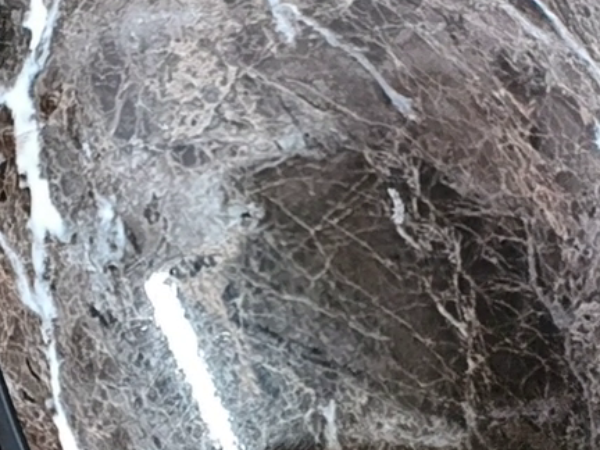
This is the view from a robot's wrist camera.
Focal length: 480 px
Input: is the point at x=284, y=54 closer than 23 cm to the camera
(yes/no)
Output: Yes.
Input: In this picture, how far from the camera is the point at x=102, y=27?
Output: Approximately 12.8 cm.
Input: How much distance separates the camera from the point at x=314, y=431?
Output: Approximately 9.9 cm.
Input: Could you estimate how far the point at x=421, y=445 is from the camera?
Output: Approximately 9.6 cm.
Input: What's the camera depth reading for the point at x=192, y=6?
Output: Approximately 12.6 cm.
Input: What's the z-distance of the point at x=71, y=9 from the camera?
Output: Approximately 13.1 cm.
Input: How much distance separates the camera from the point at x=17, y=399?
Output: Approximately 10.6 cm.
